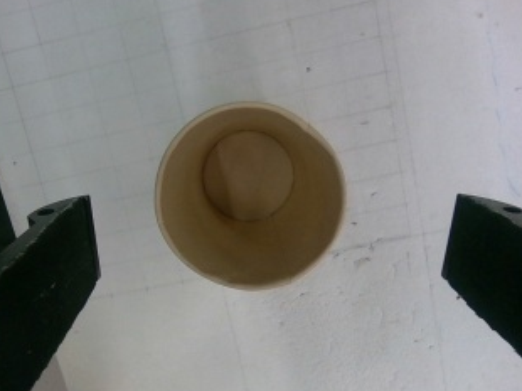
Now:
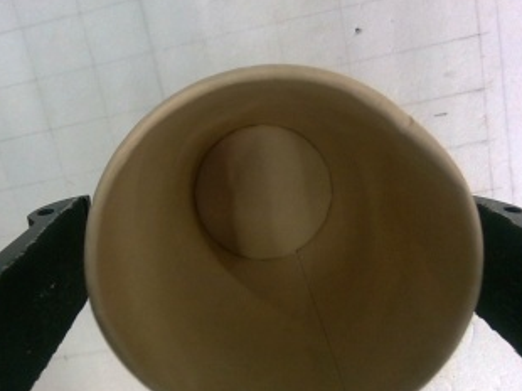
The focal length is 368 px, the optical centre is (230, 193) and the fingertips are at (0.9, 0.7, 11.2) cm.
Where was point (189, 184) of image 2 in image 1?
[199, 170]
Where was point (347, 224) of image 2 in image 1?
[301, 193]
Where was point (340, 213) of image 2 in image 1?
[298, 187]
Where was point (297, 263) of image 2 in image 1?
[271, 222]
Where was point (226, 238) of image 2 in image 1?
[225, 208]
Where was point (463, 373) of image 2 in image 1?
[389, 301]
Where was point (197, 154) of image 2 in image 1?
[204, 152]
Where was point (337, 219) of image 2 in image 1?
[297, 192]
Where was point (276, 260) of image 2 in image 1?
[258, 221]
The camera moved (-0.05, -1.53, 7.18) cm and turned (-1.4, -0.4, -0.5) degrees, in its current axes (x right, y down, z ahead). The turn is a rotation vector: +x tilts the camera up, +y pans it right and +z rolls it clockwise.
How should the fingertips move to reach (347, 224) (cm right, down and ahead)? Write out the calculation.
In image 1: (301, 193)
Lens distortion: small
With the camera's turn undone = (301, 193) rotated by (1.4, 0.4, 0.5) degrees = (304, 185)
Disparity in x = 304 - 347 = -43 px
Pixels from centre = 304 - 230 = 74 px
Depth = (focal length * move right - pixels from centre * move ahead) / disparity = (368 * (-0.05) - 74 * 7.18) / (-43) = (-18.4 - 531.32) / (-43) = -549.72 / (-43) = 12.8 cm
Right of the camera = (x - centre x) * depth / focal length = (347 - 230) * 12.8 / 368 = 4.1 cm
Down from the camera = (y - centre y) * depth / focal length = (224 - 193) * 12.8 / 368 = 1.1 cm
Offset = (right, down, depth) - fingertips = (4.1, 1.1, 12.8) - (0.9, 0.7, 11.2) = (3.2, 0.4, 1.6) cm
If I closed now, would that point be between the fingertips? maybe
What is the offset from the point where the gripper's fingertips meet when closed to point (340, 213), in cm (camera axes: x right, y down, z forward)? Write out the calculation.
In image 1: (298, 187)
Lens distortion: small
With the camera's turn undone = (298, 187) rotated by (1.4, 0.4, 0.5) degrees = (301, 179)
Disparity in x = 301 - 340 = -39 px
Pixels from centre = 301 - 230 = 71 px
Depth = (focal length * move right - pixels from centre * move ahead) / disparity = (368 * (-0.05) - 71 * 7.18) / (-39) = (-18.4 - 509.78) / (-39) = -528.18 / (-39) = 13.5 cm
Right of the camera = (x - centre x) * depth / focal length = (340 - 230) * 13.5 / 368 = 4.0 cm
Down from the camera = (y - centre y) * depth / focal length = (213 - 193) * 13.5 / 368 = 0.7 cm
Offset = (right, down, depth) - fingertips = (4.0, 0.7, 13.5) - (0.9, 0.7, 11.2) = (3.1, 0.0, 2.3) cm
If I closed now, would that point be between the fingertips? no
